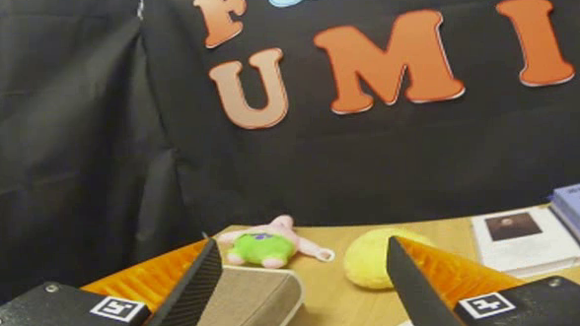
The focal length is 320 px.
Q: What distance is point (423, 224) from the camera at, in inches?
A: 27.3 inches
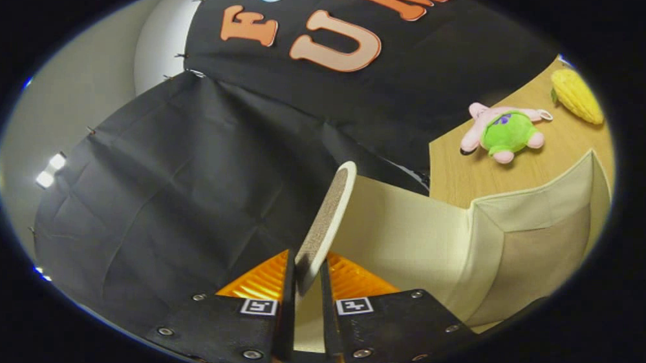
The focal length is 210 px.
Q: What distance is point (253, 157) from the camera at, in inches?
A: 29.1 inches
